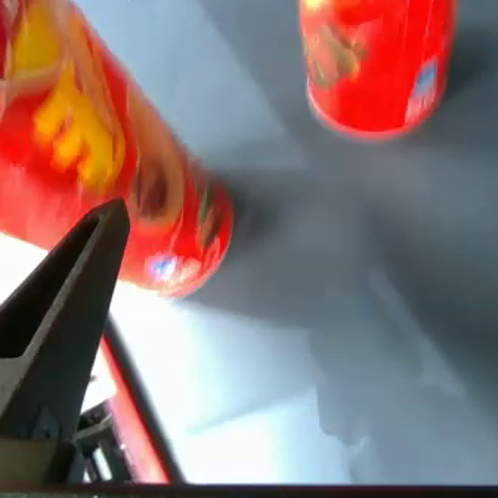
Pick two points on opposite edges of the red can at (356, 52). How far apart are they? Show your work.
True size ≈ 5.6 cm
Edges: (305, 52), (449, 52)
Apparent size = 449 - 305 = 144 px
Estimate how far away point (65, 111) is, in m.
0.104
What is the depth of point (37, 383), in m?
0.077
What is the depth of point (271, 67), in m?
0.256
